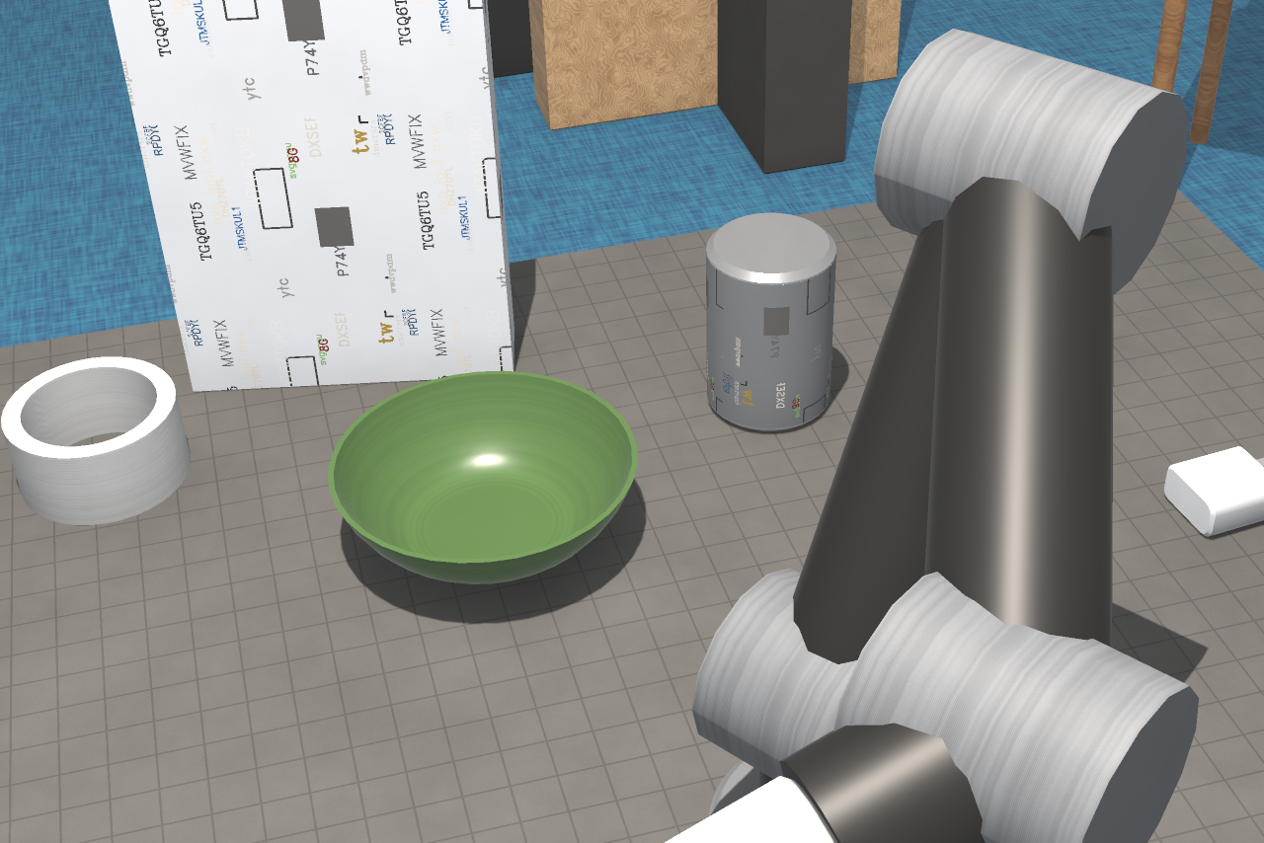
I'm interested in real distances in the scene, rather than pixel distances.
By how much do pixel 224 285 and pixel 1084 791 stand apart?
0.68 metres

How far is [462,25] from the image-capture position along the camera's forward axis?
38.74 inches

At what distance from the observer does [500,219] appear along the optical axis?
1058 mm

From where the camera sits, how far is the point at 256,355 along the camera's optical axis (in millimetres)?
1108

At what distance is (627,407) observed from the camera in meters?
1.10

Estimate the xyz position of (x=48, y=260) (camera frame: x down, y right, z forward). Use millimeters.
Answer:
(-227, -821, 2558)

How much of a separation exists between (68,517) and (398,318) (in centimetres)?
22.4

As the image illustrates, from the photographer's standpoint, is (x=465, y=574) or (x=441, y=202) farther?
(x=441, y=202)

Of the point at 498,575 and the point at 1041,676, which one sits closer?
the point at 1041,676

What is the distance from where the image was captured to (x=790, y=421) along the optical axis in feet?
3.50

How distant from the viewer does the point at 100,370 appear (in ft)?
3.49

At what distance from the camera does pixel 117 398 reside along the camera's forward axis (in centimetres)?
107.6

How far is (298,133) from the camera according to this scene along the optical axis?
1.02 metres

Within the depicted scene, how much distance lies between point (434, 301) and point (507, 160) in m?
1.69

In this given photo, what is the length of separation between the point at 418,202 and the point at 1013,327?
50.0cm

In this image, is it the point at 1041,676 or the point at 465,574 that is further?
the point at 465,574

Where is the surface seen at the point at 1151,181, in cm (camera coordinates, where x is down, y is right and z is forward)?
(-9.0, 19.4, 68.0)
